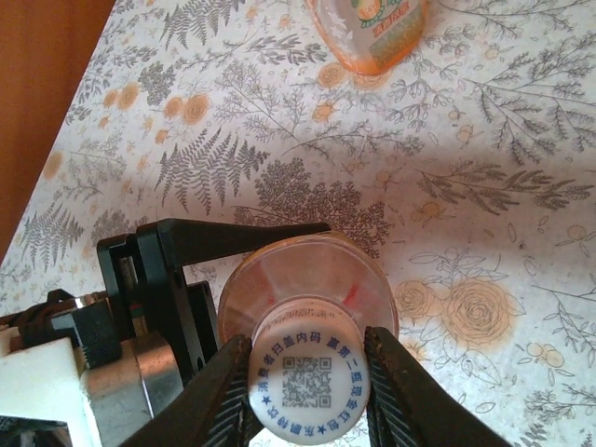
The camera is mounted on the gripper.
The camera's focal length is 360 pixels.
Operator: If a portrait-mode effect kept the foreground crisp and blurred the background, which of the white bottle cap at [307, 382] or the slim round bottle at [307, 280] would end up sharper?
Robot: The white bottle cap
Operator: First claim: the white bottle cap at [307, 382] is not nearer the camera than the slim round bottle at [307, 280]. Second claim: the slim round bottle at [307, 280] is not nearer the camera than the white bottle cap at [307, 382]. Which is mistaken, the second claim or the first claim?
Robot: The first claim
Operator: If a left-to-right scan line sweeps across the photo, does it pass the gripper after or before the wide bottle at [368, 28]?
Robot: Before
